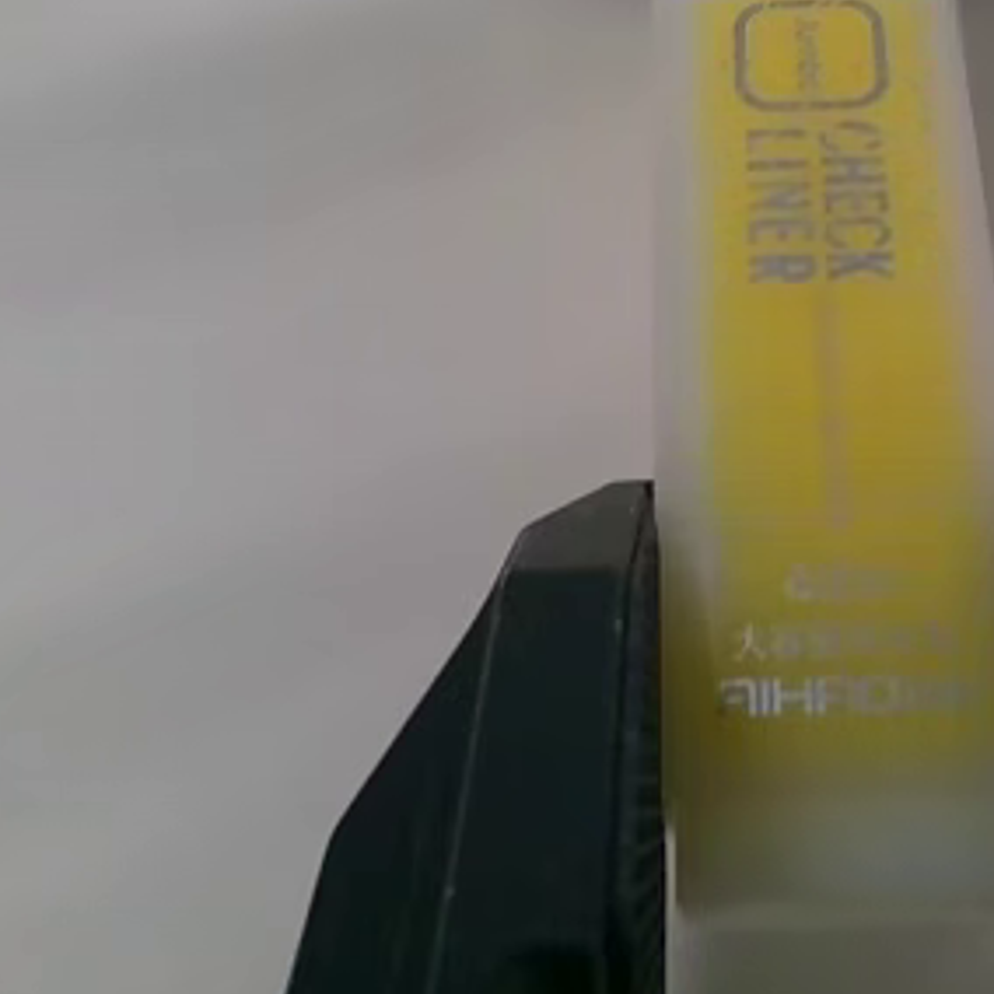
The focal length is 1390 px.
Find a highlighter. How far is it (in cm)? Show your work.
Position in the image: (834, 344)
Endpoints: (656, 299), (991, 278)
Apparent size = √((991 − 656)² + (299 − 278)²) = 336 px
Real size ≈ 2.3 cm
Depth = focal length × real size / apparent size = 1390 × 2.3 / 336 = 9.5 cm
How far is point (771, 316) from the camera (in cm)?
9.2
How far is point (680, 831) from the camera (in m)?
0.08
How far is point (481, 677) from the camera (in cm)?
7.0
